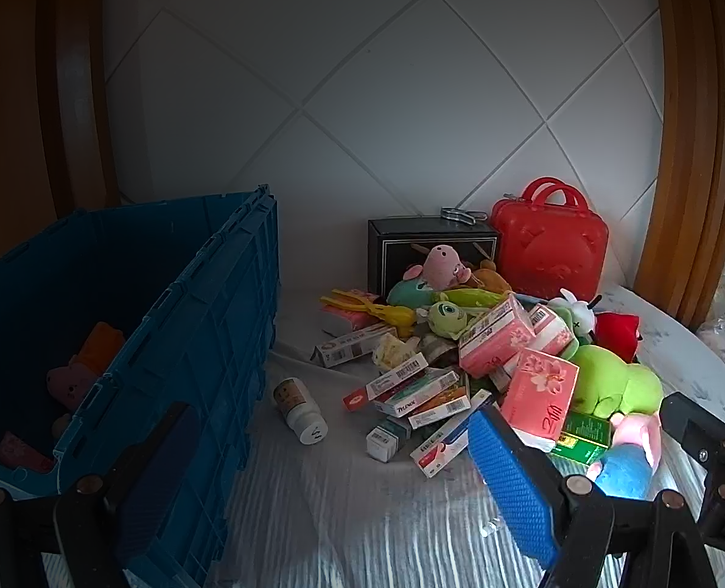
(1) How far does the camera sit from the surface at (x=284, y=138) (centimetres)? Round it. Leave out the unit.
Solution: 74
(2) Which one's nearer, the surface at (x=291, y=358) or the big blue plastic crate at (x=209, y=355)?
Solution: big blue plastic crate at (x=209, y=355)
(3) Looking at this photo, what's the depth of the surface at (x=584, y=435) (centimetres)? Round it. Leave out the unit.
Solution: 43
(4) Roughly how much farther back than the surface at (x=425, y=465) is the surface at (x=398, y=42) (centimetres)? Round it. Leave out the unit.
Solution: 23
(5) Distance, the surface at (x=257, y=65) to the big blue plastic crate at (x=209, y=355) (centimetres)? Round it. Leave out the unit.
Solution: 65
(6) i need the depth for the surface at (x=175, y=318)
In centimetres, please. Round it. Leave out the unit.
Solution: 25
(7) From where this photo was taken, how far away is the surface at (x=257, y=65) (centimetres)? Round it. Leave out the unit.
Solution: 65
